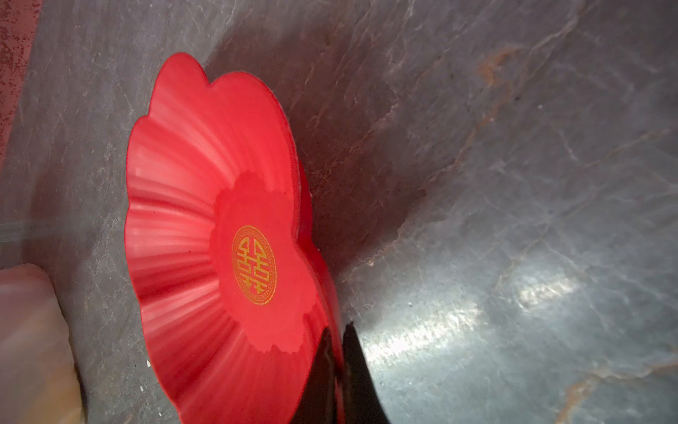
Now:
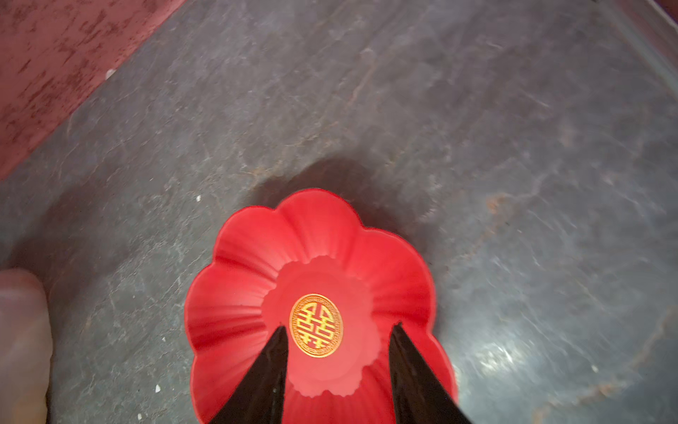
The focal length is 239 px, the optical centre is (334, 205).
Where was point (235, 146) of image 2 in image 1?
[153, 87]
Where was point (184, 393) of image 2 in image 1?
hidden
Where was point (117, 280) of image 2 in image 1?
[95, 263]
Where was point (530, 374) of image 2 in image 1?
[562, 334]
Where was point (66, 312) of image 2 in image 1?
[69, 298]
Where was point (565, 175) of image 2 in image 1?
out of view
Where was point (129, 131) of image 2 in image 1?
[63, 101]
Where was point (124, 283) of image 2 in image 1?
[100, 265]
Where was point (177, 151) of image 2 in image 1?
[105, 111]
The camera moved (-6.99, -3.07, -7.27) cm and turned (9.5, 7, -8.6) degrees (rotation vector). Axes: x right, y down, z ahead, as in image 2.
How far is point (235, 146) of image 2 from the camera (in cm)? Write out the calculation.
Match in image 1: (153, 87)
Lens distortion: small
Without the rotation = (153, 87) rotated by (-9.5, -7, 8.6) degrees = (137, 96)
Parallax in x = 137 - 235 = -98 px
Pixels from centre = 137 - 334 = -197 px
Depth = (focal length * move right - pixels from centre * move ahead) / parallax = (239 * (-6.99) - (-197) * (-7.27)) / (-98) = (-1670.61 - 1432.19) / (-98) = -3102.8 / (-98) = 31.7 cm
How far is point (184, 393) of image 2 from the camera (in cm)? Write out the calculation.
Match in image 1: hidden, so can't triangulate
Depth by eye ~ 30.1 cm
